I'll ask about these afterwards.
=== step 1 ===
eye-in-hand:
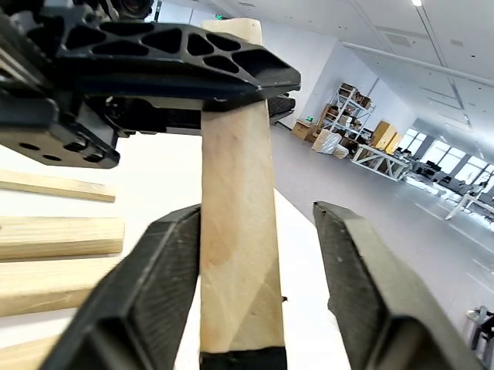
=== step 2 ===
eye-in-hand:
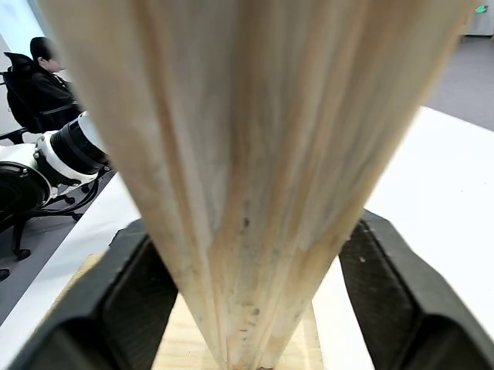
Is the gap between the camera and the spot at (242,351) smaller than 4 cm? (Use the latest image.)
No.
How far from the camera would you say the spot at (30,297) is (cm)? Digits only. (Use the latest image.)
27.1
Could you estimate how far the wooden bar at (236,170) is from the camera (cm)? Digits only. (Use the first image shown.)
8.9
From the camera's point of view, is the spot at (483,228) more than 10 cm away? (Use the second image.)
Yes.
